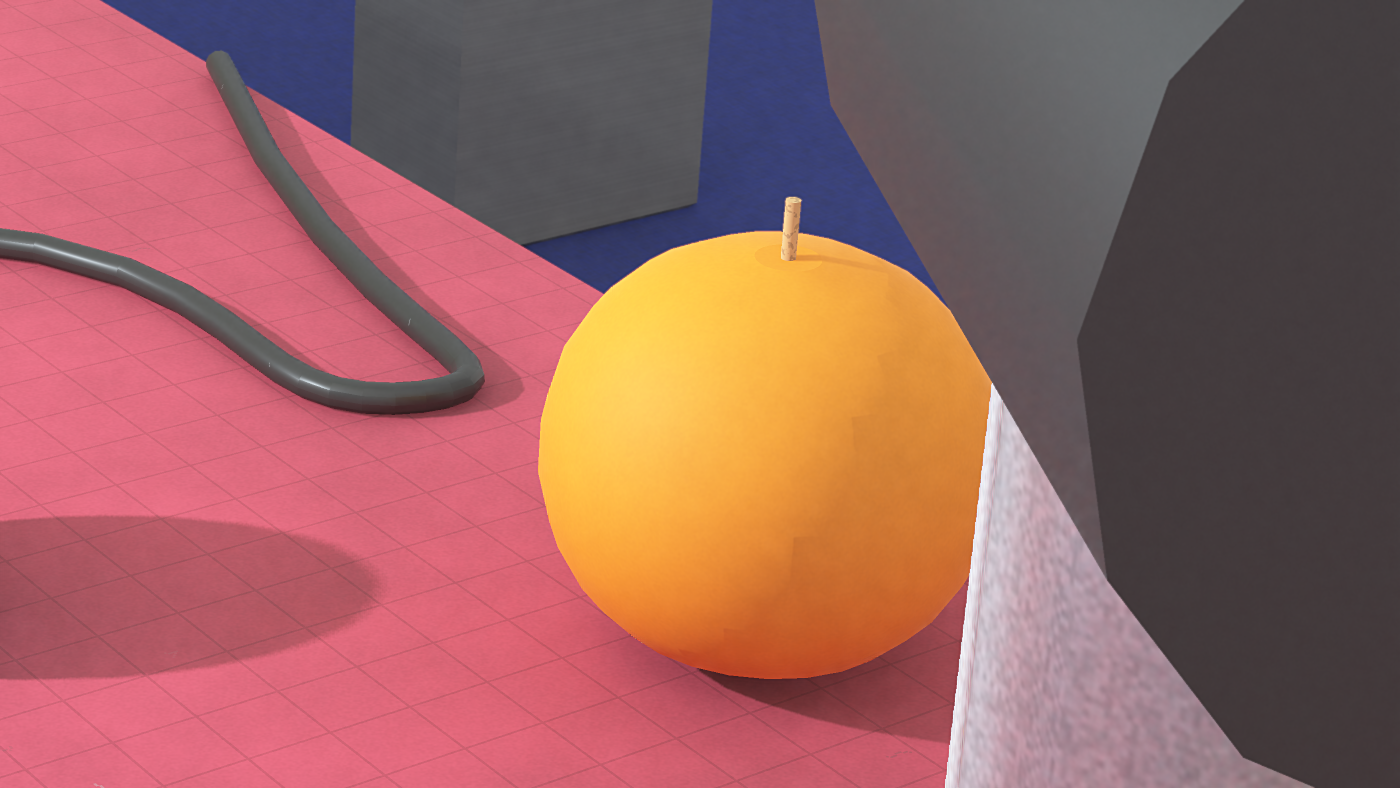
Tell me how far into the scene pixel (1057, 593) sits, measured from the camera. Report lengths in inches. Just the number.
=> 14.1
Out of pixel (164, 739) and pixel (19, 253), which one is the farther away?
=> pixel (19, 253)
i need the depth for pixel (647, 251)
Report lengths in inches. Just the number.
=> 97.4
Do you think pixel (917, 545) or pixel (1114, 444) is closer to the camera?
=> pixel (1114, 444)
Tell me the distance between the camera and pixel (9, 549). Report lengths in inches. Just the number.
=> 25.1
